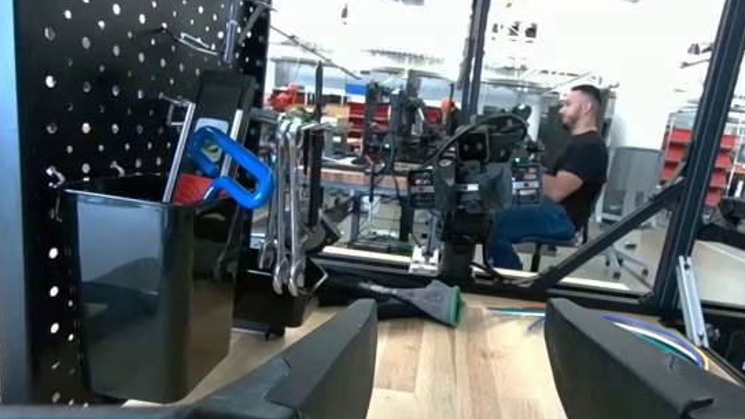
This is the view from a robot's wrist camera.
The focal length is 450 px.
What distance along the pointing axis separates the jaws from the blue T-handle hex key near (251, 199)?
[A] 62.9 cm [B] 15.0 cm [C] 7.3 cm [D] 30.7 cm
B
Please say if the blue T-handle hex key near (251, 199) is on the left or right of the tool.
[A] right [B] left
B
